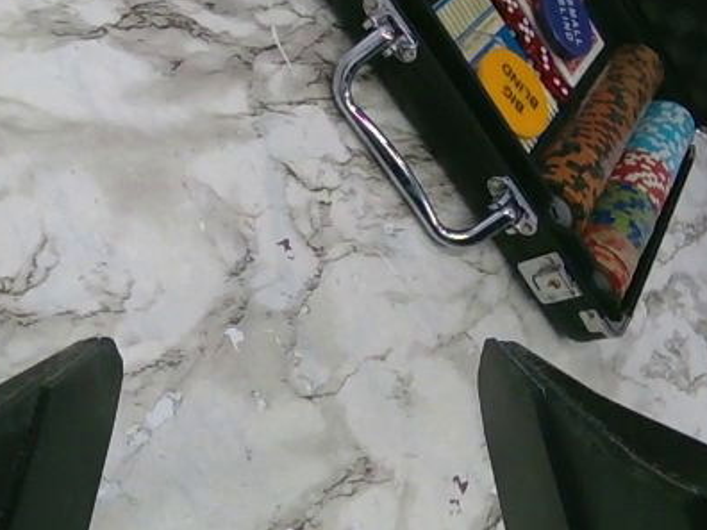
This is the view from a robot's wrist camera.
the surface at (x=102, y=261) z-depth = 23.9 centimeters
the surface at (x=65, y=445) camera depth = 11.6 centimeters
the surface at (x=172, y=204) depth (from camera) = 26.1 centimeters
